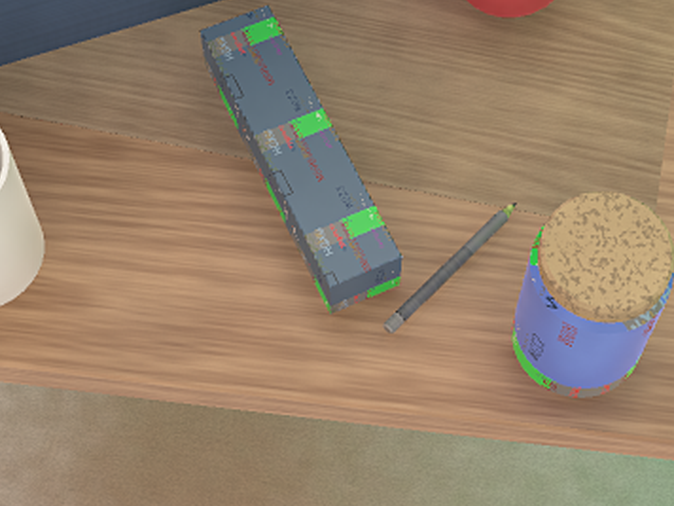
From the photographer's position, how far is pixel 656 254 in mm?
731

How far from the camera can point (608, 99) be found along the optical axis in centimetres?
90.4

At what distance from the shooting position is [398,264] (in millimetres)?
825

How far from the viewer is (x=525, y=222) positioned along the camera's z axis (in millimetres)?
869

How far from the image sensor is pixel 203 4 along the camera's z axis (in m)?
0.93

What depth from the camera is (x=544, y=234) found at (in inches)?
29.01

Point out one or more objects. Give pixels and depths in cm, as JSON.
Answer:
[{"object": "box", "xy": [301, 160], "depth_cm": 84.3}]
